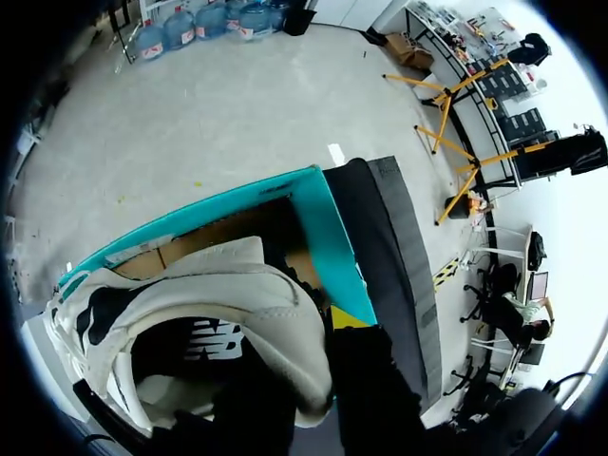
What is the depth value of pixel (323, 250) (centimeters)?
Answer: 28.2 centimeters
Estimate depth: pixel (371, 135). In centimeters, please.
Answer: 136.0 centimeters
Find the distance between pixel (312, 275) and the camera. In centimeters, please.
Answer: 34.9 centimeters
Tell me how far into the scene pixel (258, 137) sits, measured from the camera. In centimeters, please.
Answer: 107.9 centimeters
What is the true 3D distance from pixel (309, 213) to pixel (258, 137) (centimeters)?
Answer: 103.7 centimeters
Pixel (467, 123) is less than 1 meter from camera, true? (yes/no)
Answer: No
